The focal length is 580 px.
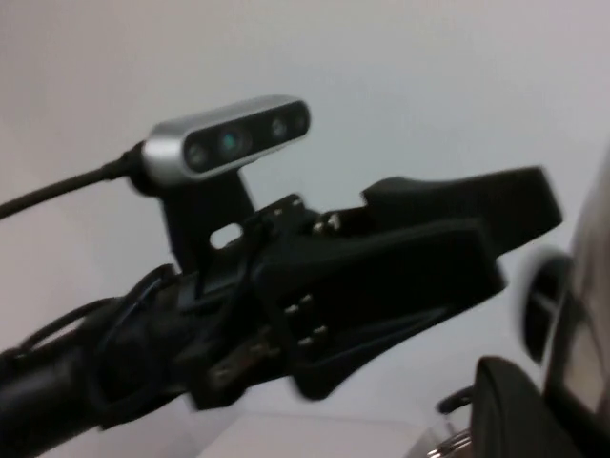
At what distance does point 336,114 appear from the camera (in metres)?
0.713

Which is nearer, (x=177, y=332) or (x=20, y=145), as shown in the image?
(x=177, y=332)

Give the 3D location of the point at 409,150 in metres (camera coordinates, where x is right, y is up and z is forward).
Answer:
(0.123, 0.106, 0.671)

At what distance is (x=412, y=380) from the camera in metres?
0.883

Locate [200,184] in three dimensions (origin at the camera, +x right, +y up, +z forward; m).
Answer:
(-0.042, 0.023, 0.238)

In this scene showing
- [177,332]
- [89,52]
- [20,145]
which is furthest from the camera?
[20,145]

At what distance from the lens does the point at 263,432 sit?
1.143 metres

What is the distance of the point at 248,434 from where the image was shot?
3.838ft

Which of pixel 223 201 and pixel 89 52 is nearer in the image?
pixel 223 201

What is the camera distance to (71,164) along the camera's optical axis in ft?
3.316

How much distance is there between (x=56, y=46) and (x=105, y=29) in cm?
11.2

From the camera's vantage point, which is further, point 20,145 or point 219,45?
point 20,145

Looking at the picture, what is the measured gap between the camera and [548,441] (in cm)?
8.4

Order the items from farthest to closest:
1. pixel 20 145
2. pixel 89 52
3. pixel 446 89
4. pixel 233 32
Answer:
pixel 20 145
pixel 89 52
pixel 233 32
pixel 446 89

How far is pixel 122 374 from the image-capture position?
0.242m

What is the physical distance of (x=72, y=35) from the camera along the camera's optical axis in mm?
869

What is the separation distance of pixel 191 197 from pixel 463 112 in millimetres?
444

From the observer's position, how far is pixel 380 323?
0.167 metres

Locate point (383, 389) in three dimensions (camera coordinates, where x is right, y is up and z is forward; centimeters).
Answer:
(13.0, -24.0, 93.9)

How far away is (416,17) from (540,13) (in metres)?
0.127

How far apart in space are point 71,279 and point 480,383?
3.828 ft

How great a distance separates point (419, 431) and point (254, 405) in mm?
457

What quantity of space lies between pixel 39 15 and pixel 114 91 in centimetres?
16.2
